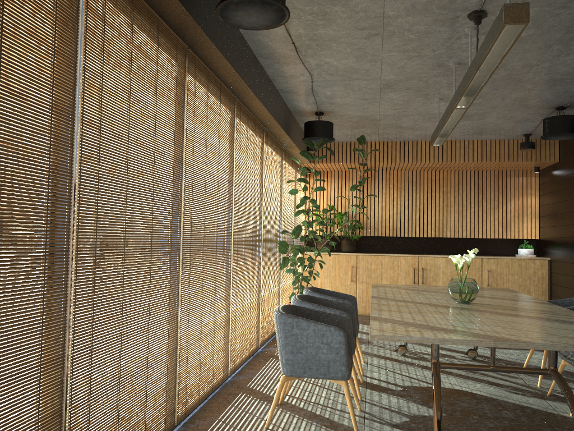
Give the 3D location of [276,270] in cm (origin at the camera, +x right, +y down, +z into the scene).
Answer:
(-17, 87, 792)

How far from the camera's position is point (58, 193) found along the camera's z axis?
242 cm

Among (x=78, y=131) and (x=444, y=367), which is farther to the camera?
(x=444, y=367)

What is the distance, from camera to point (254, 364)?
604 cm

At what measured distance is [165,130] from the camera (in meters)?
3.66

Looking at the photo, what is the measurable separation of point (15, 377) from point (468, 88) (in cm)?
400

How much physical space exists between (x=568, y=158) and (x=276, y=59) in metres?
6.10

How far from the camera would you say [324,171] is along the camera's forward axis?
36.4ft

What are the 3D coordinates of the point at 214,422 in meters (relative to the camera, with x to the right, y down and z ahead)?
(-0.60, 1.71, 4.11)

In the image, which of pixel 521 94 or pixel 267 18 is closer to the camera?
pixel 267 18

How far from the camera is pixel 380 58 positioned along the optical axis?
5377 mm

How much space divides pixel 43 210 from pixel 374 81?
4719 mm

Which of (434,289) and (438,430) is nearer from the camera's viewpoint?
(438,430)

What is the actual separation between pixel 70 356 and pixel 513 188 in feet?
32.4

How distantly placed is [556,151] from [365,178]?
382cm

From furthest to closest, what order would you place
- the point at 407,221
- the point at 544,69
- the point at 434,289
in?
the point at 407,221 → the point at 434,289 → the point at 544,69

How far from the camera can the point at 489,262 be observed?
983cm

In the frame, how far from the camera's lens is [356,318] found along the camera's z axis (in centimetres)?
625

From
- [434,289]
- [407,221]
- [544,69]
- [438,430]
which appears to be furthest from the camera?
[407,221]

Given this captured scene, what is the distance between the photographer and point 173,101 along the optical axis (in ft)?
12.5

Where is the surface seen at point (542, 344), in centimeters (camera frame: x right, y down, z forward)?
(154, 78, 298)

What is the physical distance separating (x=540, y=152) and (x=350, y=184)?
149 inches

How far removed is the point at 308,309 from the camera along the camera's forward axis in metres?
4.57
